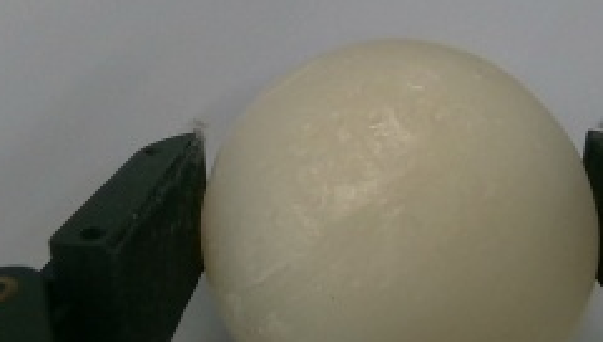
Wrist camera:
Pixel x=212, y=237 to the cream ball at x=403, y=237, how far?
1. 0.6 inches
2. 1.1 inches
2
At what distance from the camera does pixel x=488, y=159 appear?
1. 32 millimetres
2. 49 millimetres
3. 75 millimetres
3
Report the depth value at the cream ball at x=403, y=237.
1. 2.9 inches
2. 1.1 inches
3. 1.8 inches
1
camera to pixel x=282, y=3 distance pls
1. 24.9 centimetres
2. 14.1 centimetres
2
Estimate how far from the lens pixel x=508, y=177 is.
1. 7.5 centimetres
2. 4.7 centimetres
1
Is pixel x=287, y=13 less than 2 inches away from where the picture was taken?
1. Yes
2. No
2
